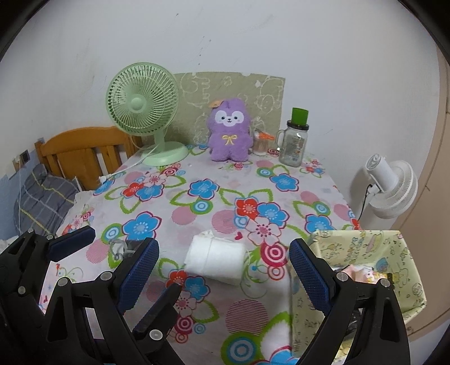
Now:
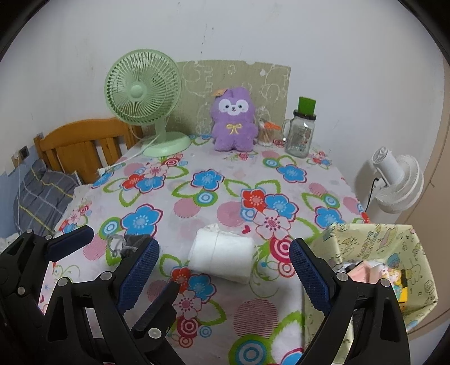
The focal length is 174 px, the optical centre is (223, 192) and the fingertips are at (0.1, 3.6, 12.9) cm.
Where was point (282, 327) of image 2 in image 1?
[270, 325]
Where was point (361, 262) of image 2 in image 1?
[348, 266]
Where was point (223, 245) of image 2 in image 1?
[217, 250]
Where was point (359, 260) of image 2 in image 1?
[345, 264]
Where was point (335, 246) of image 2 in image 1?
[318, 251]
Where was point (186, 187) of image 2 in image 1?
[183, 196]
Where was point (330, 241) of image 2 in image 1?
[312, 247]
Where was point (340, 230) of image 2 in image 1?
[323, 236]
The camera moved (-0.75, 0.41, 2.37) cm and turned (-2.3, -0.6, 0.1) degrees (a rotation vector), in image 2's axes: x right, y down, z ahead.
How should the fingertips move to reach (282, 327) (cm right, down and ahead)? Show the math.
Same point in image 1: (270, 325)
Lens distortion: too large to triangulate
Estimated depth: about 16.0 cm
Right of the camera: about 7.4 cm
Down from the camera: about 17.0 cm
From the fingertips = (right, down, depth) - fingertips = (7.4, 17.0, 16.0) - (0.1, 3.6, 12.9) = (7.3, 13.4, 3.1) cm
If I closed now, would that point be between the fingertips? no
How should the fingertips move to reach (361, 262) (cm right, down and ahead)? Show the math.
Same point in image 1: (348, 266)
Lens distortion: too large to triangulate
Estimated depth: about 18.1 cm
Right of the camera: about 20.5 cm
Down from the camera: about 10.4 cm
From the fingertips = (right, down, depth) - fingertips = (20.5, 10.4, 18.1) - (0.1, 3.6, 12.9) = (20.4, 6.8, 5.2) cm
If I closed now, would that point be between the fingertips? no
